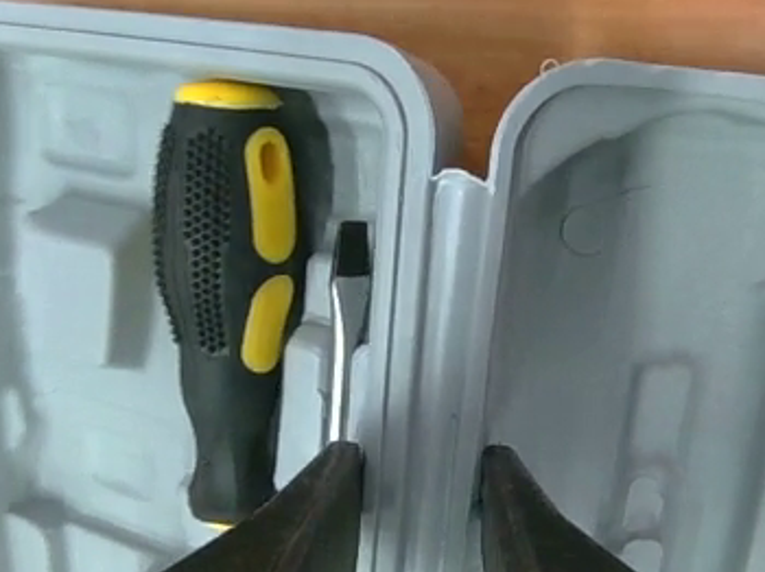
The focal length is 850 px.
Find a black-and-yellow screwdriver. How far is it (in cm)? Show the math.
Location: (234, 319)
Edge pixels: (164, 305), (299, 297)
Span in the image = √((299 − 164)² + (305 − 297)²) = 135 px
Physical span ≈ 2.5 cm
Distance from the camera = focal length × physical span / span in the image = 850 × 2.5 / 135 = 15.7 cm
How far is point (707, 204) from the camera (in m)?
0.159
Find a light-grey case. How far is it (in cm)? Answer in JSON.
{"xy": [748, 319], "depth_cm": 16.5}
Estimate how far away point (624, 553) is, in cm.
18.6
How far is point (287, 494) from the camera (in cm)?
11.7
